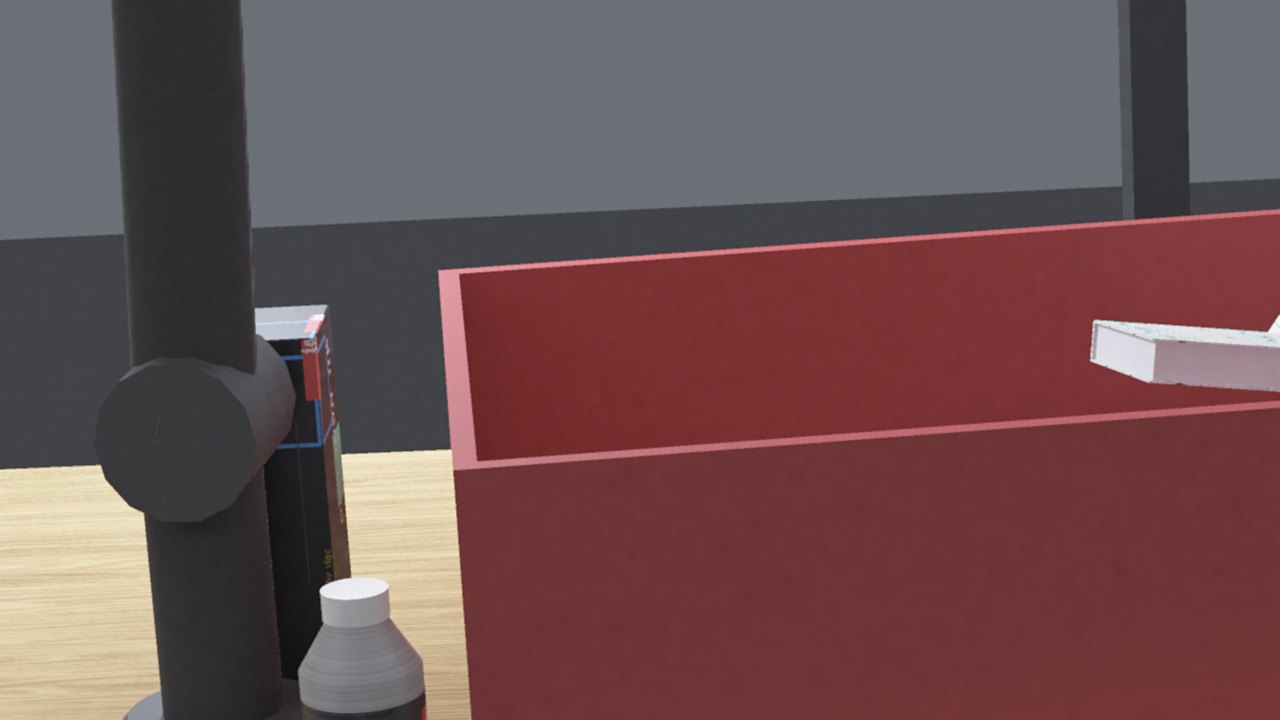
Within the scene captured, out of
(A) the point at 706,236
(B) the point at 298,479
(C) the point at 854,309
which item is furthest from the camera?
(A) the point at 706,236

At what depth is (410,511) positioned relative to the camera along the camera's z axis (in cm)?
204.6

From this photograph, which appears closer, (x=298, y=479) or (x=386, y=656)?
(x=386, y=656)

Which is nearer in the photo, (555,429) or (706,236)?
(555,429)

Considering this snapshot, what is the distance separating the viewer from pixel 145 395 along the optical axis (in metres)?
1.549

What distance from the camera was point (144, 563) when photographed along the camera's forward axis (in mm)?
1976

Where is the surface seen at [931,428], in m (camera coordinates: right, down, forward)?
(0.128, 0.030, 1.524)

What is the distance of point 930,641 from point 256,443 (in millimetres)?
313

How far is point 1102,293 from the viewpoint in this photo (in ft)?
6.267

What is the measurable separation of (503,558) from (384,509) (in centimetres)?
54.5

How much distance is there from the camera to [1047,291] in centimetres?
190.8

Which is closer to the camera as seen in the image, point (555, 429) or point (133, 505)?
point (133, 505)

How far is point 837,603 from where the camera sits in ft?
5.025

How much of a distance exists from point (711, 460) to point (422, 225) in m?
4.762

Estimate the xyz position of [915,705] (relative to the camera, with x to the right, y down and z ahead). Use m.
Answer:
(0.123, 0.154, 1.546)

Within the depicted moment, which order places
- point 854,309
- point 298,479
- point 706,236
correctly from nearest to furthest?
point 298,479
point 854,309
point 706,236

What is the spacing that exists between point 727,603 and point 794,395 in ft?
1.301

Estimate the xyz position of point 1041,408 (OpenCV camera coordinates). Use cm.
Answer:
(22.3, 2.7, 192.4)

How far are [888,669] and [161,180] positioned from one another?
389 mm

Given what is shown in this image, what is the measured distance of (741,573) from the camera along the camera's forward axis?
152.5 cm

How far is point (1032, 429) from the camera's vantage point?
1.519 metres

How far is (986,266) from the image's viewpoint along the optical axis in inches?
74.87

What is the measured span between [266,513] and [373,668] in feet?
0.414
